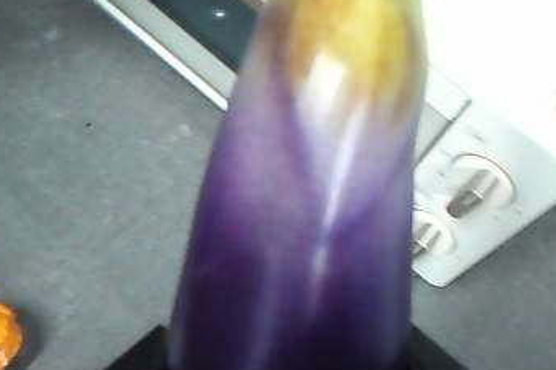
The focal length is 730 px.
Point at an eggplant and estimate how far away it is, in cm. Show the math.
Pixel: (305, 273)
Edge pixels: (198, 201), (410, 215)
Apparent size = √((410 − 198)² + (215 − 201)²) = 212 px
Real size ≈ 2.6 cm
Depth = focal length × real size / apparent size = 730 × 2.6 / 212 = 9.0 cm
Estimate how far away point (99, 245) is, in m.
0.484
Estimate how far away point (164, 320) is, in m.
0.472
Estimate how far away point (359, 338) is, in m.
0.085
